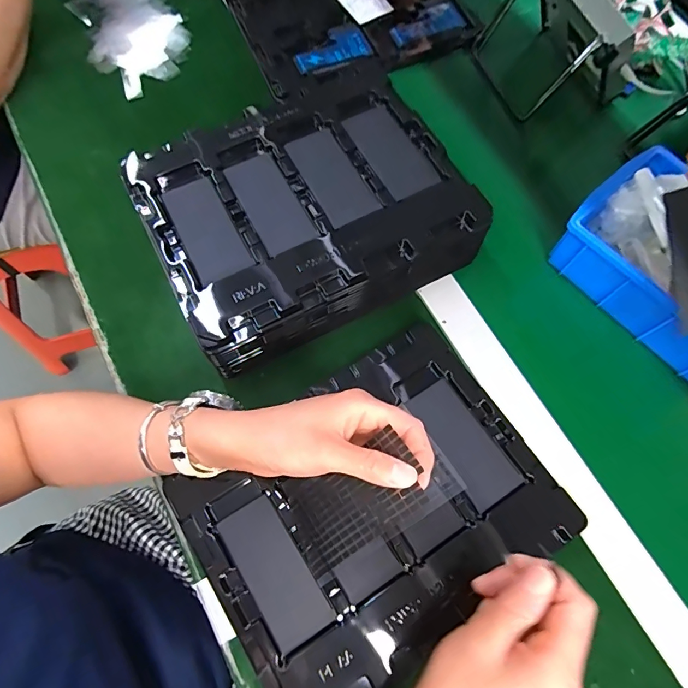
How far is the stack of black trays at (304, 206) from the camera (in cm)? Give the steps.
Endpoints: (166, 274), (442, 145)
Actual span ≈ 29.4 cm
Span in pixels = √((442 - 166)² + (274 - 145)²) = 305 px
Focal length ≈ 430 px
Depth = focal length · actual span / span in pixels = 430 · 29.4 / 305 = 41.4 cm
